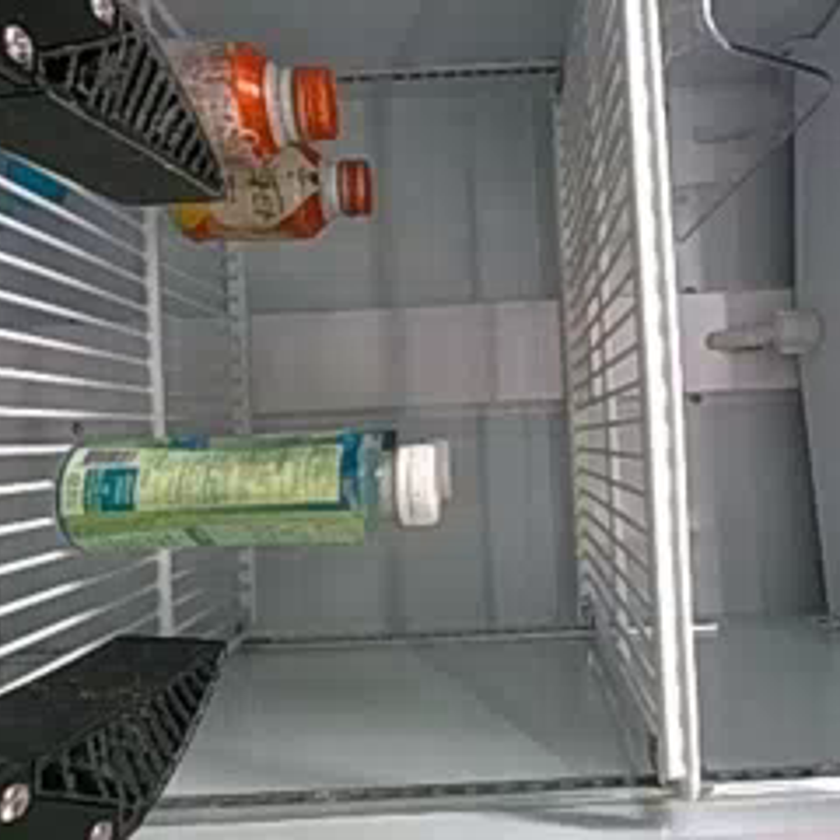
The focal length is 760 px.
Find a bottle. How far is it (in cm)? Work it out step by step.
Pixel: (264, 103)
Edges: (255, 50), (255, 166)
Size in pixels = 166 - 50 = 116 px
True size: about 5.6 cm
Depth = focal length * true size / size in pixels = 760 * 5.6 / 116 = 36.7 cm
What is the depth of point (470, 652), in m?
0.570
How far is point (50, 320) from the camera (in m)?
0.654
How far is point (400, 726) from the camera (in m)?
0.423
